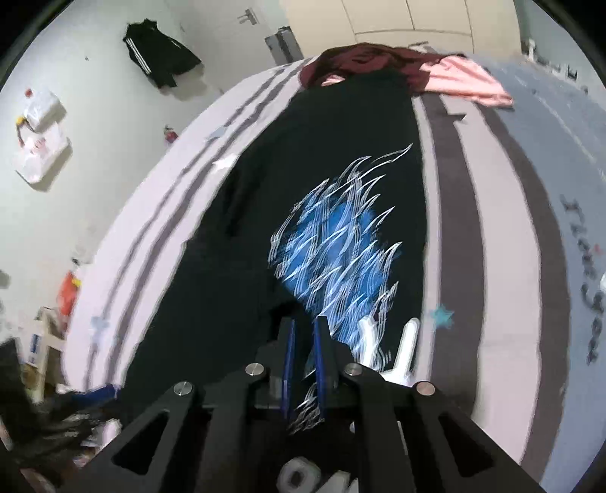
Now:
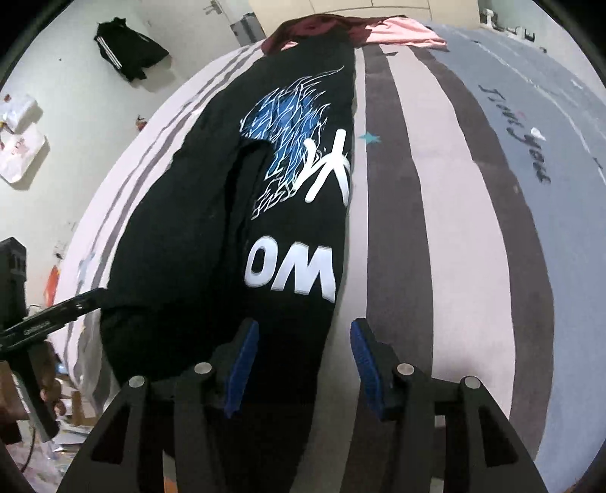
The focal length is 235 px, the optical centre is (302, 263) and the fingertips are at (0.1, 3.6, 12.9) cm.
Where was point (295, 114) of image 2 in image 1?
[349, 244]
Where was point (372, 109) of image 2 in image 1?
[446, 254]
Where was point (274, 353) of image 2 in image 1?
out of view
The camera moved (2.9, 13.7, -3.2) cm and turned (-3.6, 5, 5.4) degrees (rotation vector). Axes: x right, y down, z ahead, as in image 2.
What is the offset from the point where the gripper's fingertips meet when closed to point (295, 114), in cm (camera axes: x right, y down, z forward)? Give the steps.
Match in image 1: (349, 244)
Lens distortion: too large to triangulate
Depth ~ 22.1 cm
Right of the camera ~ -0.8 cm
Down from the camera ~ -16.4 cm
Offset = (right, down, depth) - fingertips = (-0.8, -16.4, 22.1) - (0.1, 3.6, 12.9) = (-0.9, -20.0, 9.2) cm
Would the fingertips close on that exact spot? no
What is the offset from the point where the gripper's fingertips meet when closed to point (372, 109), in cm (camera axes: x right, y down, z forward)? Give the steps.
Match in image 1: (446, 254)
Lens distortion: too large to triangulate
Depth ~ 21.2 cm
Right of the camera ~ 7.8 cm
Down from the camera ~ -17.2 cm
Offset = (right, down, depth) - fingertips = (7.8, -17.2, 21.2) - (0.1, 3.6, 12.9) = (7.7, -20.8, 8.3) cm
Would the fingertips close on that exact spot? no
